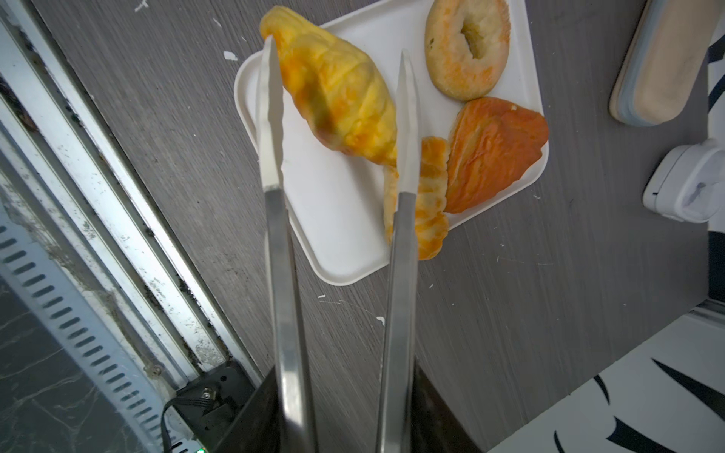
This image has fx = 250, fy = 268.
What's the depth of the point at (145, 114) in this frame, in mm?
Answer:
217mm from the camera.
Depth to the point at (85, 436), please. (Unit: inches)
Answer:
9.8in from the camera.
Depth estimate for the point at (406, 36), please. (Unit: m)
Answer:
It's 0.251m away.
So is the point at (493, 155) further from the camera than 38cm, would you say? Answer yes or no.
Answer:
No.
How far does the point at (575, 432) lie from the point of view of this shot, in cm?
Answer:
It's 42.5cm away.
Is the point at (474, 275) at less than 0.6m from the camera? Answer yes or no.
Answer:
Yes.
